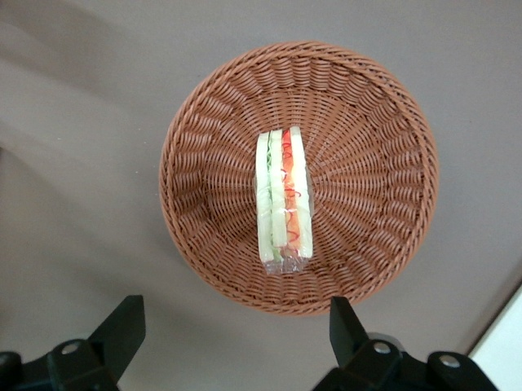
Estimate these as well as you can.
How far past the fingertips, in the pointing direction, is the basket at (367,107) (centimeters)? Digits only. 20
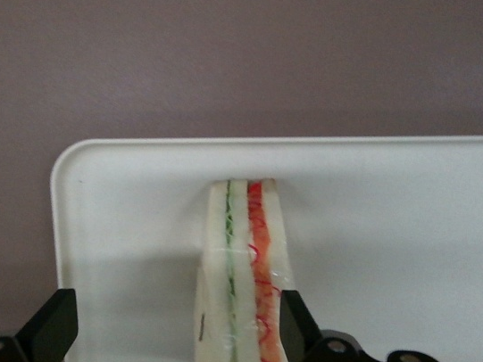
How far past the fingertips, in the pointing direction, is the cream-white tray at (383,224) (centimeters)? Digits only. 11
